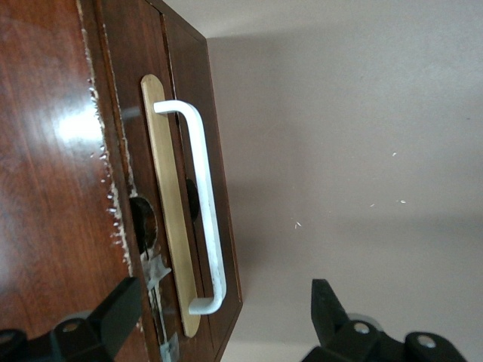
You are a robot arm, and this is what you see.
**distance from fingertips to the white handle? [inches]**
3.1 inches in a straight line.

